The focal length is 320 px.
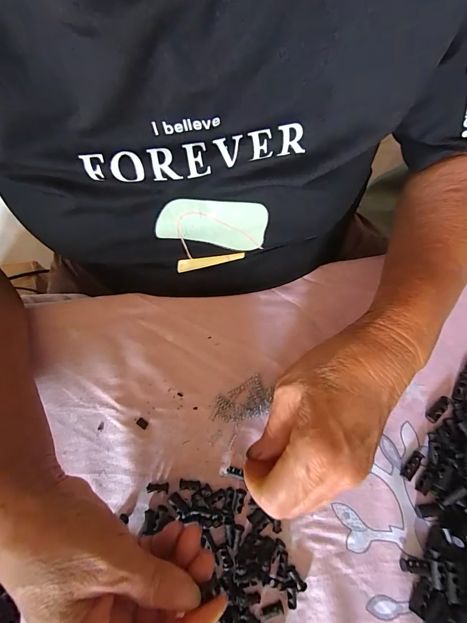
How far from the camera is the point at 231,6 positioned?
0.133 metres

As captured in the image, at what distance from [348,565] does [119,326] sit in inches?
10.52

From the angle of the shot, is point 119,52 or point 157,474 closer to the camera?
point 119,52

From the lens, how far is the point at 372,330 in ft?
0.661

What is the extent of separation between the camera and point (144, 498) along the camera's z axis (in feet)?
0.836

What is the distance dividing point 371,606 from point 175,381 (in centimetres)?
22.6

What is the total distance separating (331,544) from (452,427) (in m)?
0.137

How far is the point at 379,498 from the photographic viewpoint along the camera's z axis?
0.262 m

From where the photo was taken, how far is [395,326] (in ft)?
0.652

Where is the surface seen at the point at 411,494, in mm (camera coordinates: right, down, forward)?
(145, 149, 263)

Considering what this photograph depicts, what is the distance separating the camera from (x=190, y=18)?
5.20 inches

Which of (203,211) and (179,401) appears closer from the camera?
(203,211)

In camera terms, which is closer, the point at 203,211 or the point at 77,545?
the point at 77,545

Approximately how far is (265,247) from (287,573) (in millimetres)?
247

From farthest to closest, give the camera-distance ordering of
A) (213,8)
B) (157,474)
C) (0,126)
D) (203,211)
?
(157,474)
(203,211)
(0,126)
(213,8)

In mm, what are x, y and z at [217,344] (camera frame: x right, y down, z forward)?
(-14, 29, 286)

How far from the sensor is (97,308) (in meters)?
0.291

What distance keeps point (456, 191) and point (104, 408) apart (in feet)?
1.057

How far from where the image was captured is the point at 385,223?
1.481ft

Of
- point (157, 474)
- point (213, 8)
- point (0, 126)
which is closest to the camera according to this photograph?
point (213, 8)

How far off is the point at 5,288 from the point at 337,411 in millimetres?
278

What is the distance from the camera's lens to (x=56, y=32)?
135 millimetres

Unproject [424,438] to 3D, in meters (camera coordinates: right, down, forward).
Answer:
(0.162, 0.107, 0.273)
